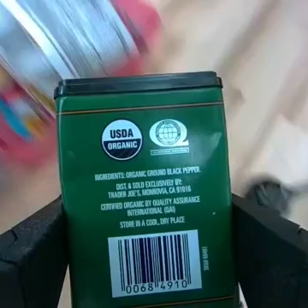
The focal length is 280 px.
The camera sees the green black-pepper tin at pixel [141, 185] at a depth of 8.4 cm.
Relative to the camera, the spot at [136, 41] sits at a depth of 21.4 cm.
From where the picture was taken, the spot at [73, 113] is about 8.2 cm away.
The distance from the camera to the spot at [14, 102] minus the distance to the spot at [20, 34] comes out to 2.8 cm.
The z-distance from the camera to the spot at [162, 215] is 8.5 cm.
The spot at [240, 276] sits 9.1 cm from the camera.
